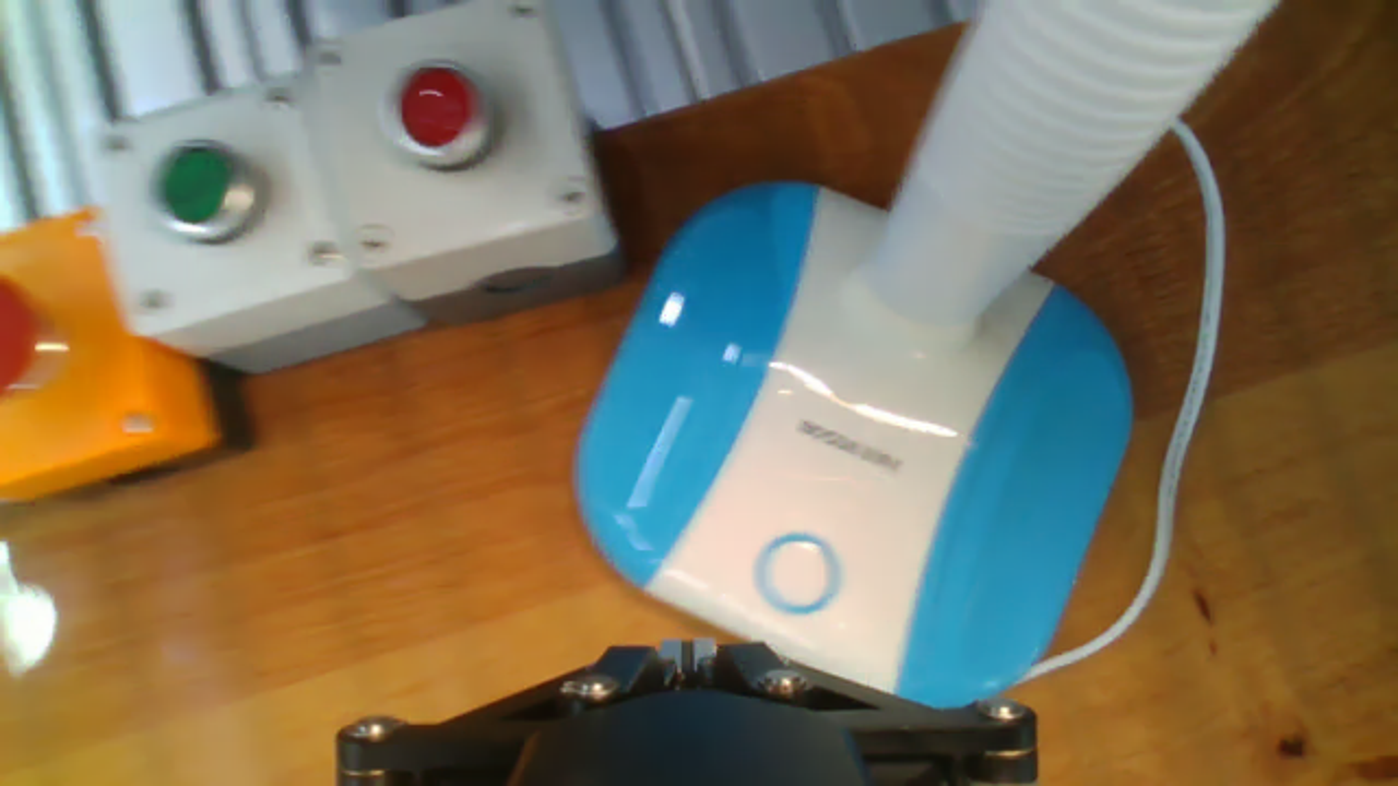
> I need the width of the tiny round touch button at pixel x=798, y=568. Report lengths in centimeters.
It measures about 3.0 cm.
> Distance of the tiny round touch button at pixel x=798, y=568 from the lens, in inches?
The depth is 13.9 in.
